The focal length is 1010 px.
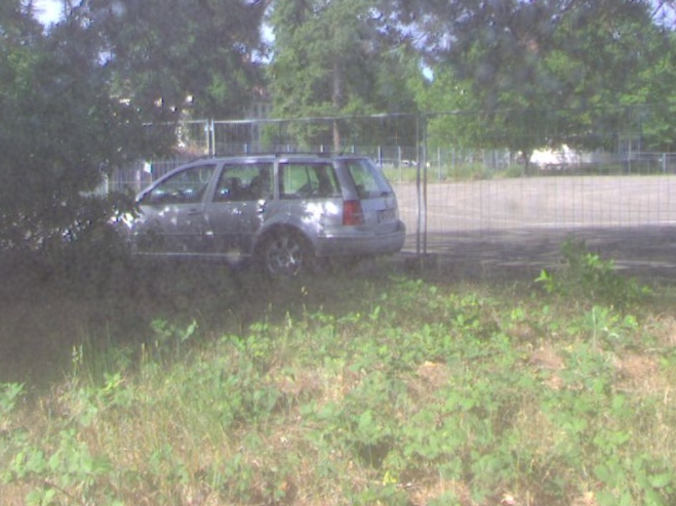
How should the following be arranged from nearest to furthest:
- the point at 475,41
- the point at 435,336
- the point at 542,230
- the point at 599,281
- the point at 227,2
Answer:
the point at 435,336 → the point at 599,281 → the point at 227,2 → the point at 475,41 → the point at 542,230

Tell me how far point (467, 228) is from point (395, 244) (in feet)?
30.1

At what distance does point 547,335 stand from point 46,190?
4249 mm

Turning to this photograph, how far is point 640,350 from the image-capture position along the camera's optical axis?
6405mm

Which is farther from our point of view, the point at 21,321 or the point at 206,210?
the point at 206,210

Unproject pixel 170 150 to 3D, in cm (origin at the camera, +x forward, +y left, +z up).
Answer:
(988, 167, 99)

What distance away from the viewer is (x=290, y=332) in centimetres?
681

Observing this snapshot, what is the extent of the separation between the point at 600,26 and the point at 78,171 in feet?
22.3

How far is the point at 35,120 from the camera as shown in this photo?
851cm

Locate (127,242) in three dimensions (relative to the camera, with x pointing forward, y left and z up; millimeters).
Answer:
(9870, 2099, 96)

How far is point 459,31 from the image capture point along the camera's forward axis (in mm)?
14342

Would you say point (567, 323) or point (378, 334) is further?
point (567, 323)

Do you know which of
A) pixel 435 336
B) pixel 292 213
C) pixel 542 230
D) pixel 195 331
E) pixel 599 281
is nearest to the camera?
pixel 435 336

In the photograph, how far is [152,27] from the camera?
8476 mm

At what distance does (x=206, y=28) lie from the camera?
980 cm

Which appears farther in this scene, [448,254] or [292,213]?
[448,254]

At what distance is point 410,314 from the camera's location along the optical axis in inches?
301

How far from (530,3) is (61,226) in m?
7.00

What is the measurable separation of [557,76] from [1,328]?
23.3 feet

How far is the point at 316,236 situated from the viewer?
36.8 ft

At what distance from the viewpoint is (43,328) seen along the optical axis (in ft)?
25.6

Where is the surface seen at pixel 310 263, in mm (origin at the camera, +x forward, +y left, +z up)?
(10874, 321, -110)

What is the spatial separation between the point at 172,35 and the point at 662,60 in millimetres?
6789
